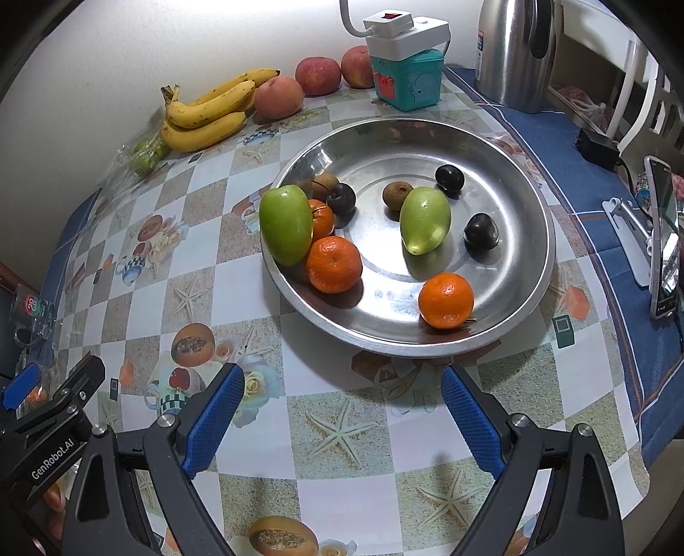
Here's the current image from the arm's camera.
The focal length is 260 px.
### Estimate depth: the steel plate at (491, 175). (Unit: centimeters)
20.0 cm.

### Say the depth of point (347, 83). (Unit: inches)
12.9 in.

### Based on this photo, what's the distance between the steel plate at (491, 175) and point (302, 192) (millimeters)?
178 mm.

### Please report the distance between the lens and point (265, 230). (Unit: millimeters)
164 mm.

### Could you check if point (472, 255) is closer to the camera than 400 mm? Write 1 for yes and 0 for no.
1

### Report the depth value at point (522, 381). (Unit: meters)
0.144 m.

